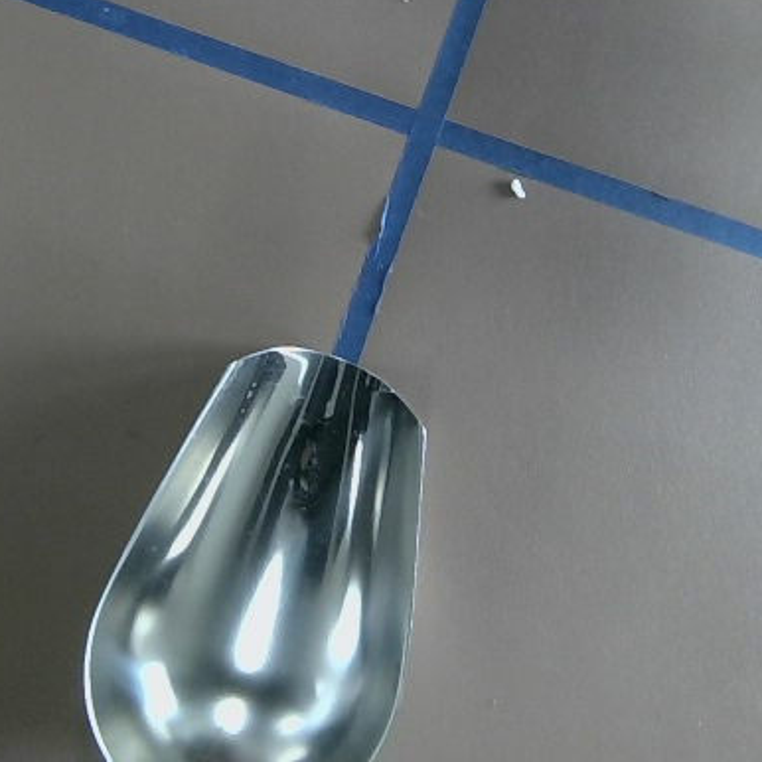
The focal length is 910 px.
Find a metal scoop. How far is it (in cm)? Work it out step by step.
Location: (247, 642)
Opposite edges: (126, 549), (416, 569)
Span in pixels = √((416 - 126)² + (569 - 549)²) = 291 px
Actual span ≈ 9.6 cm
Distance = focal length · actual span / span in pixels = 910 · 9.6 / 291 = 30.0 cm
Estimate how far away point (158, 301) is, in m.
0.33
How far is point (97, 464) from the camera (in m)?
0.32
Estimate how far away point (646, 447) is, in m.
0.33
